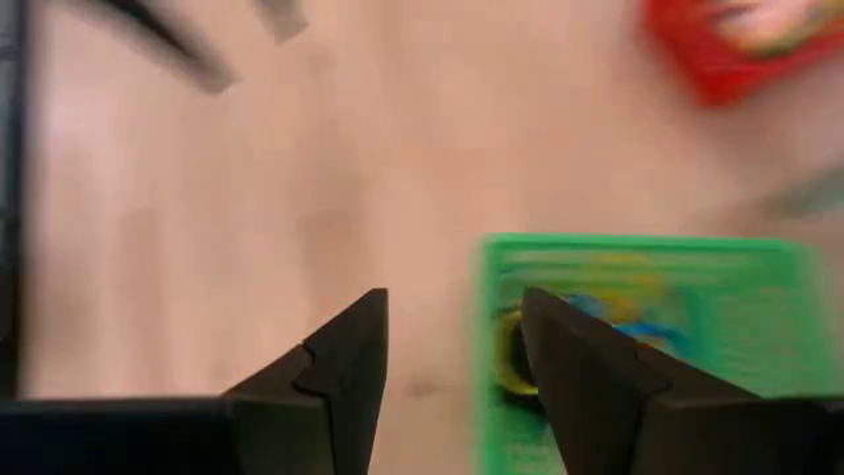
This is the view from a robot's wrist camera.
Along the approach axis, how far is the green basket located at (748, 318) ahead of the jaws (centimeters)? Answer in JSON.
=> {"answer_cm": 10.5}
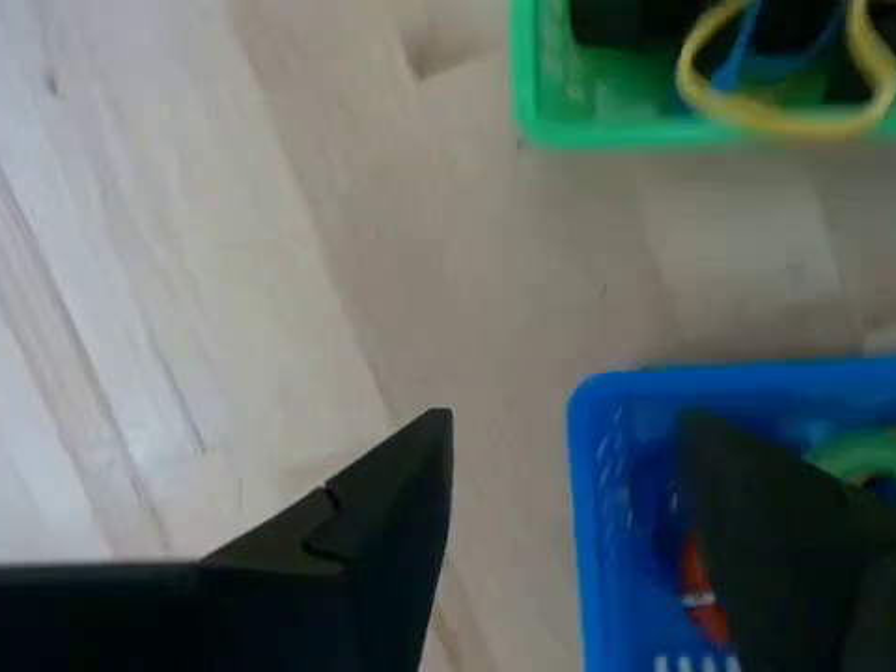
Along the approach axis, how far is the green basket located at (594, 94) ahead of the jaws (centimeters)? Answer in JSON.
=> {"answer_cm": 8.3}
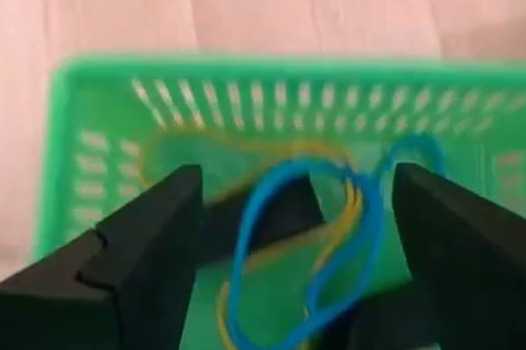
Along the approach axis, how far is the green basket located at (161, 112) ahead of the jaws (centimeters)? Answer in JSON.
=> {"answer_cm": 5.8}
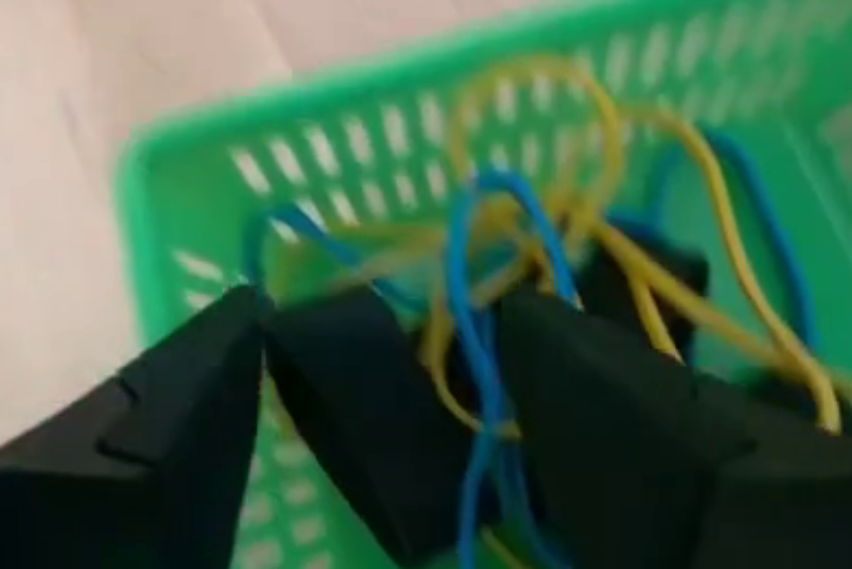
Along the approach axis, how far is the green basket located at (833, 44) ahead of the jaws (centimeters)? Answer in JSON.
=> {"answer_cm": 4.1}
